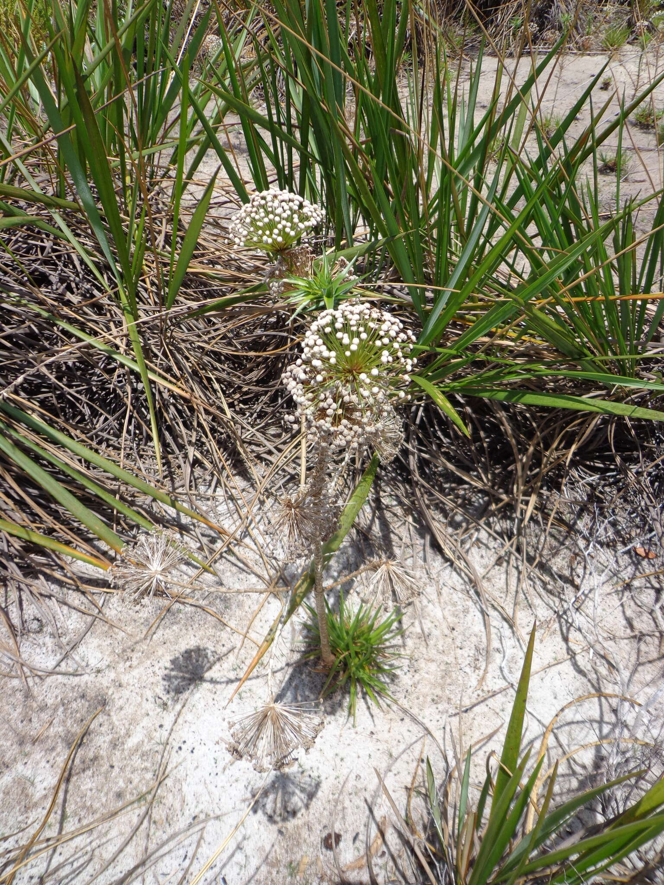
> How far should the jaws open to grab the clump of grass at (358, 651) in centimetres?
7.5
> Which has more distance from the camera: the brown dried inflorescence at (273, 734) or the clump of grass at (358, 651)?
clump of grass
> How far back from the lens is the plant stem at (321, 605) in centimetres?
42.3
